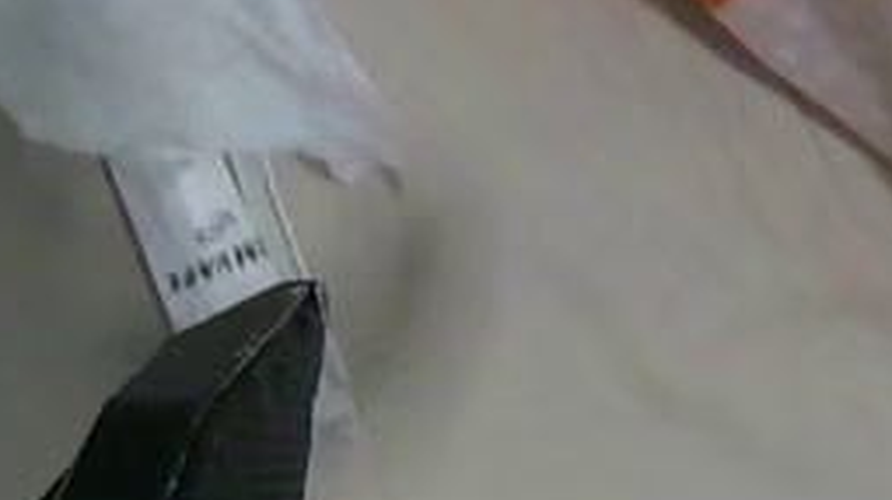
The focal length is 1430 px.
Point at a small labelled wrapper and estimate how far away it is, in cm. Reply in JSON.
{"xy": [211, 239], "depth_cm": 26.0}
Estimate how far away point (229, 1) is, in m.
0.268
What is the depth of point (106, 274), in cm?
26.2
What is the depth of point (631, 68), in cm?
33.8
